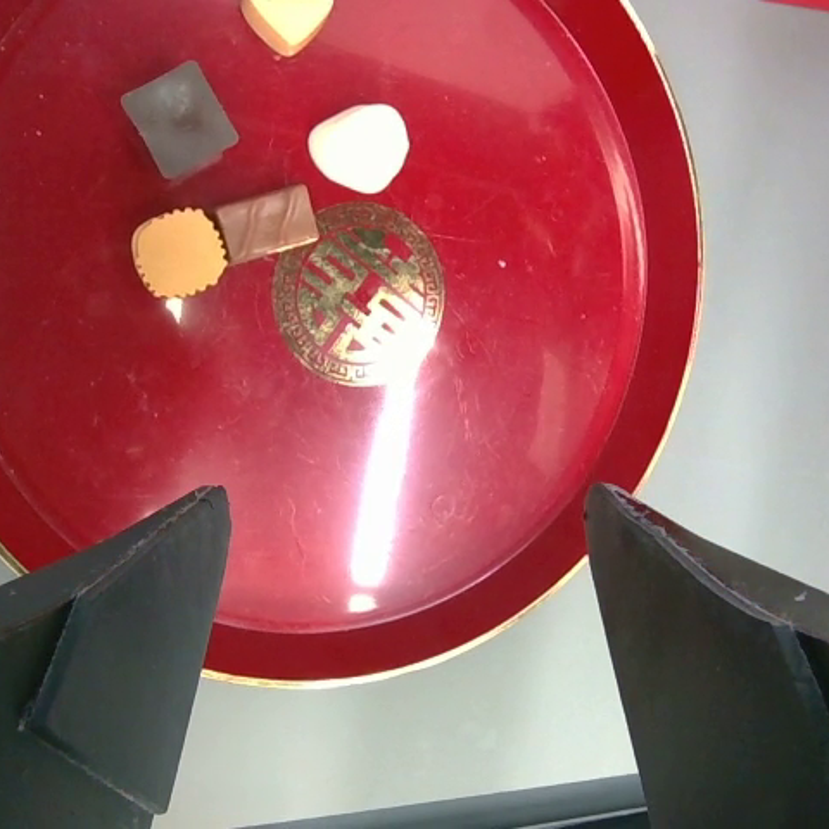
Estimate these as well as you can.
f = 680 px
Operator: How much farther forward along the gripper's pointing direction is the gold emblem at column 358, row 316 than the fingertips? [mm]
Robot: Approx. 117 mm.
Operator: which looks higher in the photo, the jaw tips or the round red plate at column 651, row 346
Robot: In the photo, the round red plate at column 651, row 346 appears higher than the jaw tips.
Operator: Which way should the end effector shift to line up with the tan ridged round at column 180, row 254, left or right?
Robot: Left, judging by the image.
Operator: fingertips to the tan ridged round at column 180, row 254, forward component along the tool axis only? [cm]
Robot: About 9.7 cm.
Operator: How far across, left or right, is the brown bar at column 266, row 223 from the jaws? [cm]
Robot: Just about 4.8 cm to the left.
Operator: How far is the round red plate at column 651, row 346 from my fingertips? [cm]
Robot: It's 20.6 cm.
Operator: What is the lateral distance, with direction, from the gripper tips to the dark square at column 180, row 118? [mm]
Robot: 71 mm to the left to line up with the dark square at column 180, row 118.
